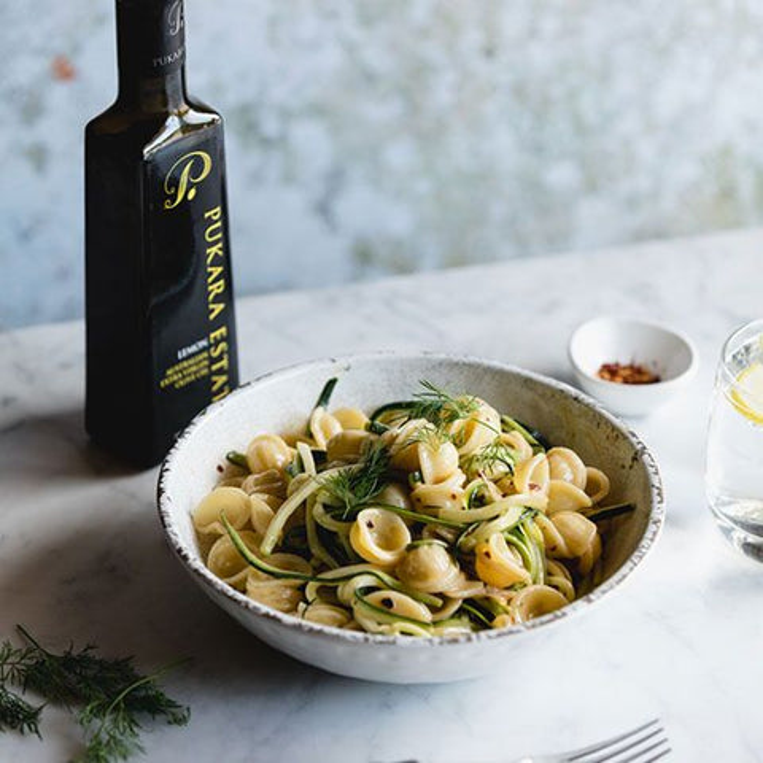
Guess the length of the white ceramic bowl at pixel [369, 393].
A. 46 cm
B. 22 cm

B

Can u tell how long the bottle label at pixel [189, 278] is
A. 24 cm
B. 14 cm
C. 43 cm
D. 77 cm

B

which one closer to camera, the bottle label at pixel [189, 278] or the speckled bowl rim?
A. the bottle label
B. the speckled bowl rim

B

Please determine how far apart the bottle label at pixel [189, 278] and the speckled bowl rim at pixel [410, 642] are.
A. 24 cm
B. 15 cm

A

